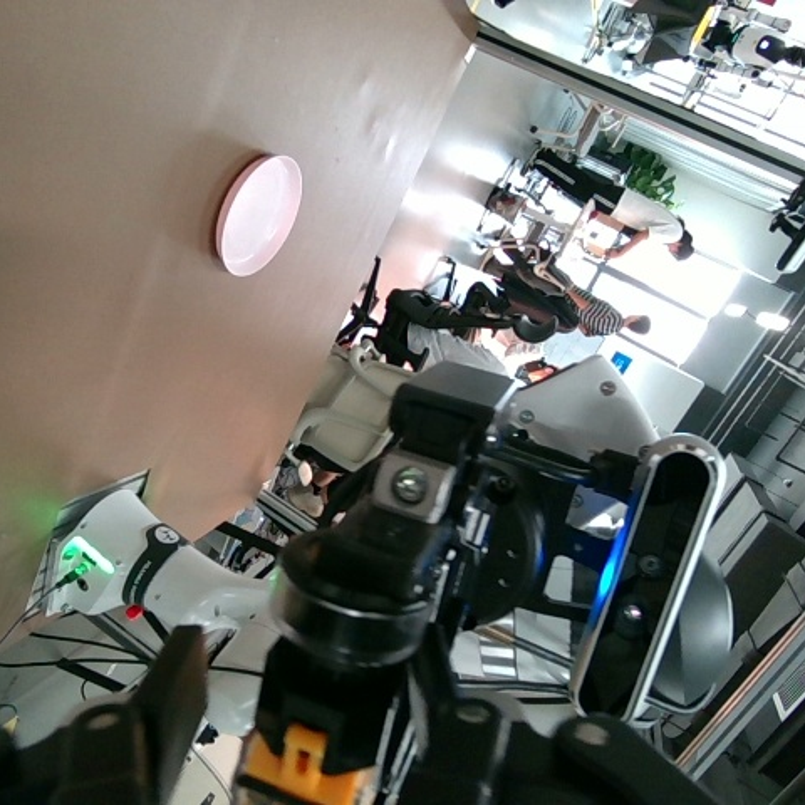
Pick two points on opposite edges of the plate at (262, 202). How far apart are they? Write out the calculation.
Physical size ≈ 18.1 cm
Opposite edges: (238, 273), (277, 156)
Size in pixels = √((277 − 238)² + (273 − 156)²) = 123 px
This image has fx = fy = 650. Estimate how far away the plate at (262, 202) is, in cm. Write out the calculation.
Distance from the camera = focal length × physical size ÷ size in pixels = 650 × 18.1 ÷ 123 = 95.7 cm
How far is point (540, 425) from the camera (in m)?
0.245
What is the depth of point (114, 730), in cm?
11.3
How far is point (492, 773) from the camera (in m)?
0.096
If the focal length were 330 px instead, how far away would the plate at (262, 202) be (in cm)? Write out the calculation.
Distance from the camera = focal length × physical size ÷ size in pixels = 330 × 18.1 ÷ 123 = 48.6 cm
